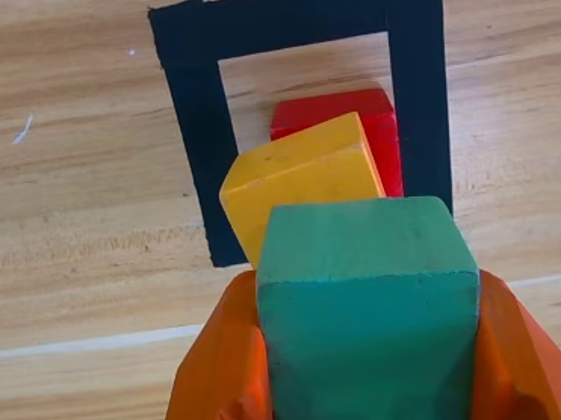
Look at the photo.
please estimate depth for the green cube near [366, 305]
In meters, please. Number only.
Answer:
0.113
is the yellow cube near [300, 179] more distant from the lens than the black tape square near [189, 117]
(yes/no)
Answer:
no
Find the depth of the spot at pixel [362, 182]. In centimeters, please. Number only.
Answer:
15.4
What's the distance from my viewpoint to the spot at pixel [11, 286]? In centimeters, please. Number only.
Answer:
26.4
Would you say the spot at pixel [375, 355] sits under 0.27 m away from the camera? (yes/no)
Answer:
yes
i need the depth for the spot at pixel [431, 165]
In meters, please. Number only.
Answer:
0.233
